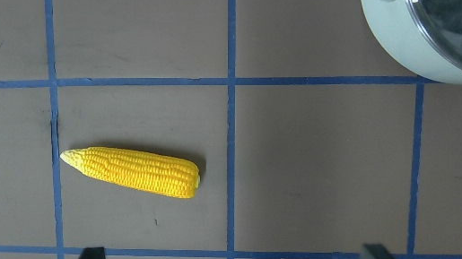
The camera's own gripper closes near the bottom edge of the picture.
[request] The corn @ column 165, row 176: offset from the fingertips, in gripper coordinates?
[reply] It's 5.2 centimetres left, 6.7 centimetres down and 35.0 centimetres forward.
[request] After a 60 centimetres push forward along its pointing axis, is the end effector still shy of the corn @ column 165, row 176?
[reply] no
